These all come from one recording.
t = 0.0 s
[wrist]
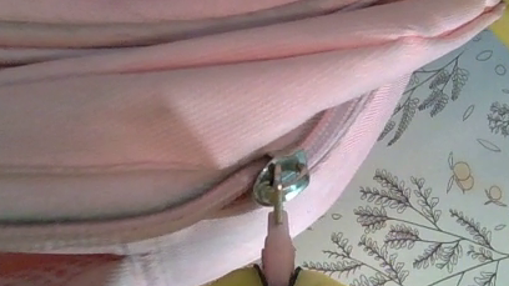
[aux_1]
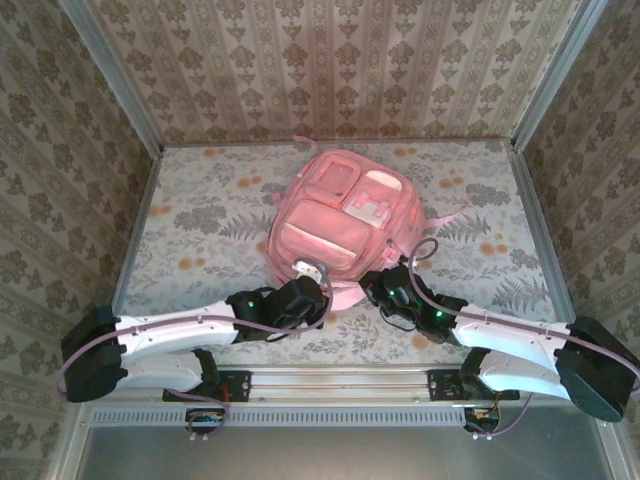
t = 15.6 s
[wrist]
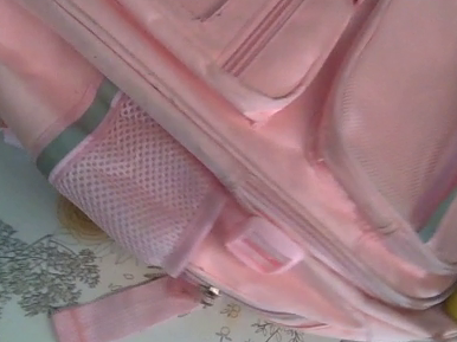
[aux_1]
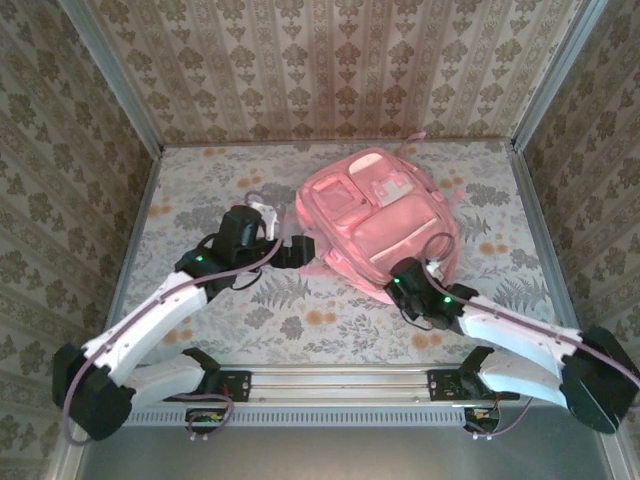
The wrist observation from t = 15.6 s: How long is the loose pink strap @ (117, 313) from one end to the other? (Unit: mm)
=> approximately 88 millimeters
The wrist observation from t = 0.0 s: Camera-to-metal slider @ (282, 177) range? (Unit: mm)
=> approximately 111 millimeters
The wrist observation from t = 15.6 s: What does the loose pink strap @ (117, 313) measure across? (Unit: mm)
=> approximately 26 millimeters
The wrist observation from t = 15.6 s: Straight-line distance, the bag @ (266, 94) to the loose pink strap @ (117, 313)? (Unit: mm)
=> approximately 155 millimeters
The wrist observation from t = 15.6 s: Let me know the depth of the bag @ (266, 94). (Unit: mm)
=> approximately 202 millimeters
